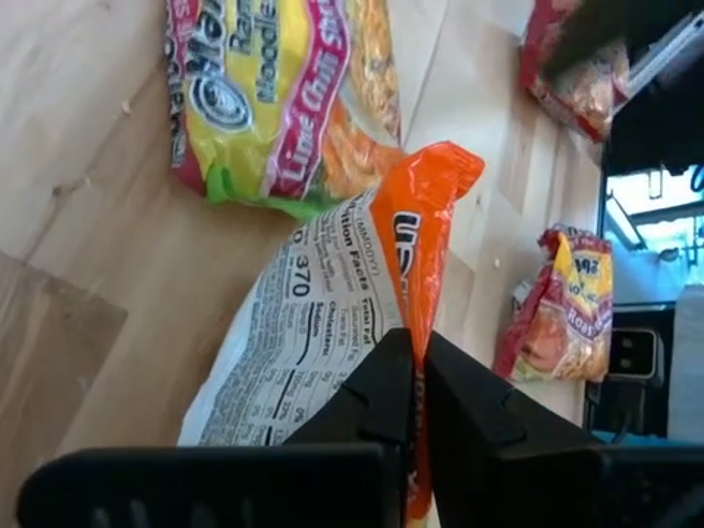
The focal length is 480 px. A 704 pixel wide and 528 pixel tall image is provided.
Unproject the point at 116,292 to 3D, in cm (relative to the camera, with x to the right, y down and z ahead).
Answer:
(-7.6, 0.9, 15.5)

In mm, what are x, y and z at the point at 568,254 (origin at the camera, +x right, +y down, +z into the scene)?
(145, -6, 312)

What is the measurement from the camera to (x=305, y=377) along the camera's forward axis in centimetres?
10.9

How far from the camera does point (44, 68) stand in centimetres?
14.8

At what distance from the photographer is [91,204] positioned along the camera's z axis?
15.3 centimetres

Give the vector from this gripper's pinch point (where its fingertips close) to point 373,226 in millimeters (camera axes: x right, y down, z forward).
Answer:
(-9, -29, 5)

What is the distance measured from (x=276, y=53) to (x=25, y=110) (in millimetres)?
83

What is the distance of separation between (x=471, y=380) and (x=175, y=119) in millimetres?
144

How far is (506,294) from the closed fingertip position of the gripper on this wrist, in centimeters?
24.5

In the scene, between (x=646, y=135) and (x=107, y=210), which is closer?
(x=646, y=135)

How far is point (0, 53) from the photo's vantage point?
141 mm

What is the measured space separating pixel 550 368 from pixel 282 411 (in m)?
0.252

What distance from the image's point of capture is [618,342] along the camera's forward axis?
0.397 metres

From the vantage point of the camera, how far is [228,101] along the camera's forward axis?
162mm

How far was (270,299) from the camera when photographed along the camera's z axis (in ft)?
0.424

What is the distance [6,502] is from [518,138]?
1.238ft

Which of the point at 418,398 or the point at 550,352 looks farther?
the point at 550,352

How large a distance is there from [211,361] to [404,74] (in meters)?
0.200

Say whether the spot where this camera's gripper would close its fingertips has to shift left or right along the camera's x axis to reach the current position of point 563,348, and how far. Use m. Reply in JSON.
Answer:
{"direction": "right", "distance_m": 0.128}

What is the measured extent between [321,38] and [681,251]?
12.026ft

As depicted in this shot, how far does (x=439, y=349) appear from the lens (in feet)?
0.301

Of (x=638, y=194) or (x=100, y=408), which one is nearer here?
(x=100, y=408)

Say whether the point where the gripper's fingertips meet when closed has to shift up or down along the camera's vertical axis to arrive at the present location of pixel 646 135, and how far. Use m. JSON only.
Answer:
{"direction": "up", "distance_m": 0.054}

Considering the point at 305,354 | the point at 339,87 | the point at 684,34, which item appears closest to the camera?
the point at 305,354

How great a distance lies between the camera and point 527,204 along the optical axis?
0.376 meters

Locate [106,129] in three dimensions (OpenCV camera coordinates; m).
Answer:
(-0.081, -0.044, 0.159)

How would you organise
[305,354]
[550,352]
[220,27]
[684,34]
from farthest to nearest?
[684,34]
[550,352]
[220,27]
[305,354]
